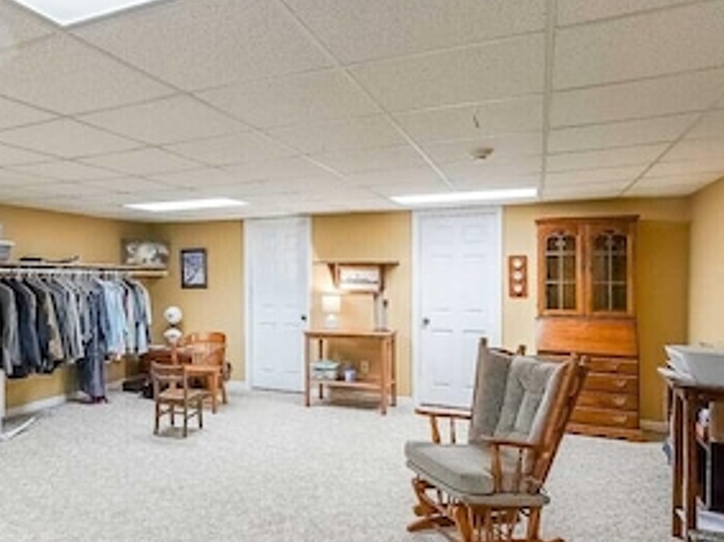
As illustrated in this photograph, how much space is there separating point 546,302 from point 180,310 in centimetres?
450

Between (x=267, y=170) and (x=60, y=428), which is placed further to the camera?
(x=60, y=428)

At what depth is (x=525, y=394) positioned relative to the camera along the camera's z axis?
3602mm

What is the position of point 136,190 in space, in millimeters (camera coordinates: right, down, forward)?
(-1965, -677, 4761)

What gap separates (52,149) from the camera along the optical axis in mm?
3116

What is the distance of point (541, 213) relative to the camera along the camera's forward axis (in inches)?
260

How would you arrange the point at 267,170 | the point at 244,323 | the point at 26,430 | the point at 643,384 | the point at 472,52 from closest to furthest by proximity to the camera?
the point at 472,52, the point at 267,170, the point at 26,430, the point at 643,384, the point at 244,323

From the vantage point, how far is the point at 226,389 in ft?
23.5

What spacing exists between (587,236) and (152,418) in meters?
4.61

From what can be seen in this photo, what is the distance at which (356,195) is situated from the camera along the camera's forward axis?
5626 mm

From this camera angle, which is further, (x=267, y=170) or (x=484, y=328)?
(x=484, y=328)

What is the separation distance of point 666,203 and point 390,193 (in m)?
2.67

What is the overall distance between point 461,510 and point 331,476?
54.5 inches

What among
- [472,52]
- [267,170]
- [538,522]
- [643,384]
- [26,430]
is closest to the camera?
[472,52]

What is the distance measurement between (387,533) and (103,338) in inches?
164

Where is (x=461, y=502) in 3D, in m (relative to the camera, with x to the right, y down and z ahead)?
(0.45, 1.18, 3.10)

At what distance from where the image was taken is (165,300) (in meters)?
7.83

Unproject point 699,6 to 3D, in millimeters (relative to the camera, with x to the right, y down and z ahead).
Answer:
(888, -726, 1885)

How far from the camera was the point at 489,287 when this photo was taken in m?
6.73

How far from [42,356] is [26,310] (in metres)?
0.48

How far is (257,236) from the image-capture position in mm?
7473

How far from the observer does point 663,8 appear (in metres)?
1.88

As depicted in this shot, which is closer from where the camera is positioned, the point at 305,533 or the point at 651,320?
the point at 305,533
